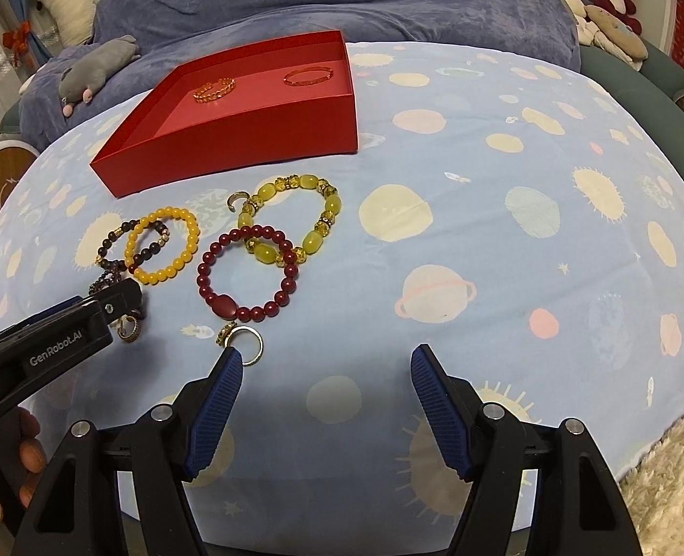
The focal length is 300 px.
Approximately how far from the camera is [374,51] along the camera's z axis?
1.182 ft

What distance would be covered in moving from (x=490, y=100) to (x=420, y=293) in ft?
0.85

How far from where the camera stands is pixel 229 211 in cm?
20.1

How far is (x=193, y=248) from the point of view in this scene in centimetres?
18.4

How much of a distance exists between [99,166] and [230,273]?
180 millimetres

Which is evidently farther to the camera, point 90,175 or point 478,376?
point 90,175

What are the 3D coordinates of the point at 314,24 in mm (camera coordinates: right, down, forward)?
(-70, -752, 664)

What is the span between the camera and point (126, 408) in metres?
0.13

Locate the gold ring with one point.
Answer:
(245, 341)

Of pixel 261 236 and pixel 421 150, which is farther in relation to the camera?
pixel 421 150

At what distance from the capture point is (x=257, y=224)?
0.19 m

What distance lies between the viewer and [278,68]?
0.34 m

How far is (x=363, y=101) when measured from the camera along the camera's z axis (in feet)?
0.88

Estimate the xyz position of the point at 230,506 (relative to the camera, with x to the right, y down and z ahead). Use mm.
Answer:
(-51, 109, 106)

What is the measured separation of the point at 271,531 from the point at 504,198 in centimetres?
24.1

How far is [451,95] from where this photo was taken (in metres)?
0.27

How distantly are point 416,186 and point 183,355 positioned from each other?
181 millimetres
